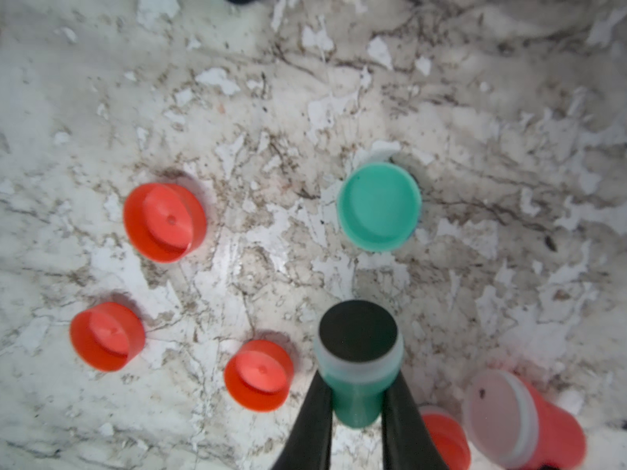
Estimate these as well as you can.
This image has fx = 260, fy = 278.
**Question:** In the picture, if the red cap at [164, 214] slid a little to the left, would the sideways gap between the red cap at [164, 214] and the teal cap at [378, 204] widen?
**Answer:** yes

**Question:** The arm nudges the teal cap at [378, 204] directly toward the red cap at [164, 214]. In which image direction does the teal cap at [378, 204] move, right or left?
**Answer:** left

